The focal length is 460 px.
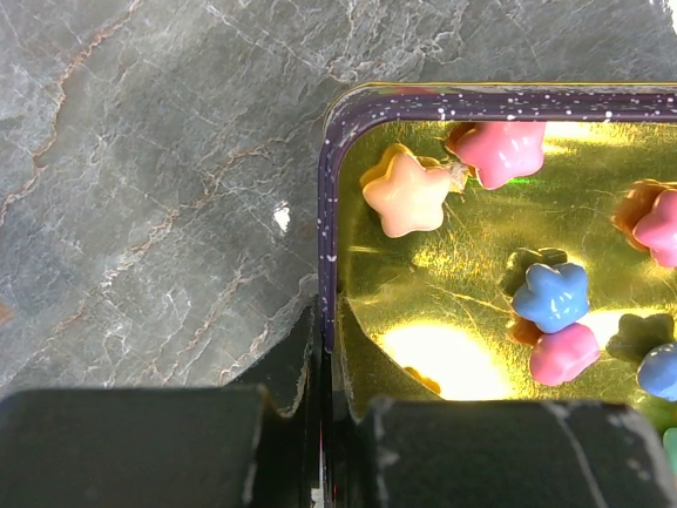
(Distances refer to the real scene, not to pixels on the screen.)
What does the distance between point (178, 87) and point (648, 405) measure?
8.33 inches

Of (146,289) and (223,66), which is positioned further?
(146,289)

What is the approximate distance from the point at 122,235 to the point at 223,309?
0.159 feet

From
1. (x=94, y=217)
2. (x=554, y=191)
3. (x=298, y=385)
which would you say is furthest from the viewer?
(x=94, y=217)

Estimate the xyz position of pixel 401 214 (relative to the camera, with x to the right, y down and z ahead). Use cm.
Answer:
(1.8, -1.2, 13.4)

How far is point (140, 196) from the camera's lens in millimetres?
172

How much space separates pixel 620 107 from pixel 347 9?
98 millimetres

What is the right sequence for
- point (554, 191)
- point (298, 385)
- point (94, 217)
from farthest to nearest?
1. point (94, 217)
2. point (554, 191)
3. point (298, 385)

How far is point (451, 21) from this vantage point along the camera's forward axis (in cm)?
15.3

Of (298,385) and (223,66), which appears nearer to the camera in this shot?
(298,385)

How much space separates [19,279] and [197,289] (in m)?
0.073

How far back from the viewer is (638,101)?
0.090m

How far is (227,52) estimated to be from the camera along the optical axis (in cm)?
15.7

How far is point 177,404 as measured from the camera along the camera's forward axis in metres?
0.033

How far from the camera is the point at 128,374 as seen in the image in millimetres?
195

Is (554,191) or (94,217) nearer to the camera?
(554,191)

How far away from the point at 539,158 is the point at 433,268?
50 mm

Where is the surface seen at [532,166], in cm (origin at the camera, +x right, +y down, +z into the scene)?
(5.4, -2.5, 12.9)

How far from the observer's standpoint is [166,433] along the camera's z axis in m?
0.032

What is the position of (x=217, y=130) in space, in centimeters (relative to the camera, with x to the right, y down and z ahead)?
(-4.4, -4.4, 16.5)

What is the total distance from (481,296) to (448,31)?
92 millimetres

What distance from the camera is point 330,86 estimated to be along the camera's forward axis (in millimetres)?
160

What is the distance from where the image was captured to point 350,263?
0.156 m
